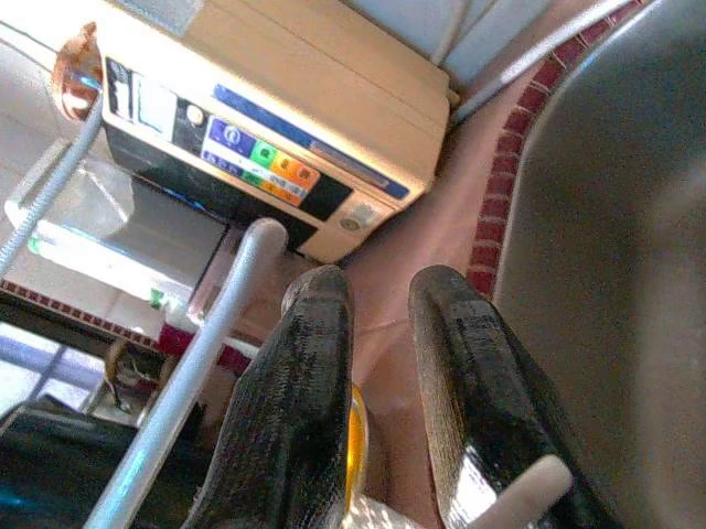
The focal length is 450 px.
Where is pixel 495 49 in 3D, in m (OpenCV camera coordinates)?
(0.131, -0.187, 0.395)

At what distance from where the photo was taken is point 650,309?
0.304m

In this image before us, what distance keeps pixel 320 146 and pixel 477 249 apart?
0.468 ft

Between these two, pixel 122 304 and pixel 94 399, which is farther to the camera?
pixel 122 304

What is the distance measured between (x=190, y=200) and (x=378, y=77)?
0.841ft

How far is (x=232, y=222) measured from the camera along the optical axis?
505 mm

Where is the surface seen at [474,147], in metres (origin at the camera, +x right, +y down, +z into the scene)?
(0.100, -0.088, 0.353)

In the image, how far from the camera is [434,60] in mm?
421

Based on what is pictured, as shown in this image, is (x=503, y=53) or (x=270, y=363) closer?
(x=270, y=363)

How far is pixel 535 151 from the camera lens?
0.307m

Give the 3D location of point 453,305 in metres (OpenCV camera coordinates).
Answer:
(0.018, 0.009, 0.078)

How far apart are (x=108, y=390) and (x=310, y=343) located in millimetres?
675

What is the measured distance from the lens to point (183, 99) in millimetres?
341

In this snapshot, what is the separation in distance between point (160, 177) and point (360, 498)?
0.385m

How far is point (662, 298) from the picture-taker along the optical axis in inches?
12.00

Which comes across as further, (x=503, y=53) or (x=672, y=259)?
(x=503, y=53)

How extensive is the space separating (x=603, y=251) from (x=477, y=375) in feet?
0.973

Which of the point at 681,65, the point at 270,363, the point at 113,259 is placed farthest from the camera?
the point at 113,259

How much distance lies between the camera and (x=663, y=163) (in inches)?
12.21

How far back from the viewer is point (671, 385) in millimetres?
279

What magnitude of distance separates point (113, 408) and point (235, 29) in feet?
1.749

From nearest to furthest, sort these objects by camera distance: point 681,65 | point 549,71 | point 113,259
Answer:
1. point 681,65
2. point 549,71
3. point 113,259

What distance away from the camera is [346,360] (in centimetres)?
6.8
